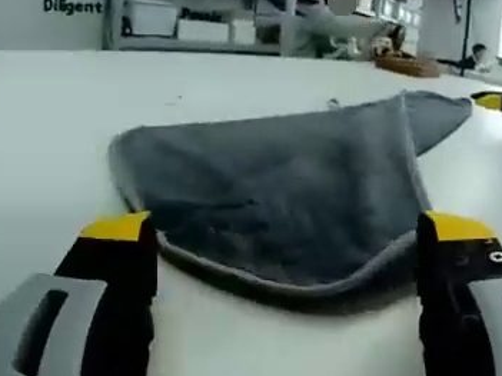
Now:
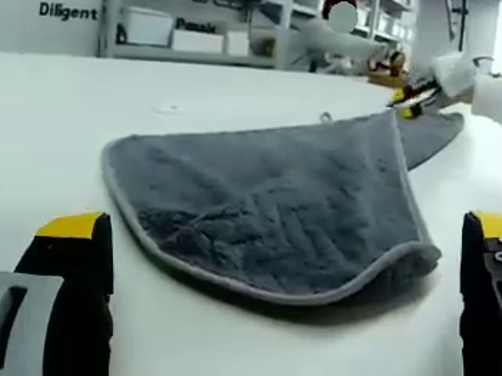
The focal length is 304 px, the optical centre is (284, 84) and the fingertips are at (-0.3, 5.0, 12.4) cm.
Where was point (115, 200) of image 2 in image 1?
[122, 194]
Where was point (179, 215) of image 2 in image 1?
[187, 206]
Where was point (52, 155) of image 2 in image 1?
[59, 151]
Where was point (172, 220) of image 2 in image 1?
[180, 212]
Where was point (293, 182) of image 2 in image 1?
[301, 170]
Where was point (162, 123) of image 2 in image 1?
[168, 114]
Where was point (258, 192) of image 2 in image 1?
[265, 181]
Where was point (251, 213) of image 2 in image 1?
[258, 203]
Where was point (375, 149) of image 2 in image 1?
[382, 135]
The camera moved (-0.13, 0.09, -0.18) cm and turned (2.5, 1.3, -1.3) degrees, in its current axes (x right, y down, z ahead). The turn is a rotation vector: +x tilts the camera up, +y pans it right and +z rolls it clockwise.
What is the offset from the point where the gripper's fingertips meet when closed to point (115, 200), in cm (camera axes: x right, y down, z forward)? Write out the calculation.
In image 1: (122, 194)
Lens distortion: too large to triangulate
Estimated depth: about 16.6 cm
Right of the camera: about -11.1 cm
Down from the camera: about 7.6 cm
From the fingertips = (right, down, depth) - fingertips = (-11.1, 7.6, 16.6) - (-0.3, 5.0, 12.4) = (-10.8, 2.6, 4.2) cm
Would closing now pinch that exact spot? no
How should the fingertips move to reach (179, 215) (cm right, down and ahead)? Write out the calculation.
In image 1: (187, 206)
Lens distortion: too large to triangulate
Estimated depth: about 16.2 cm
Right of the camera: about -6.3 cm
Down from the camera: about 7.8 cm
From the fingertips = (right, down, depth) - fingertips = (-6.3, 7.8, 16.2) - (-0.3, 5.0, 12.4) = (-6.0, 2.8, 3.8) cm
Would closing now pinch that exact spot? no
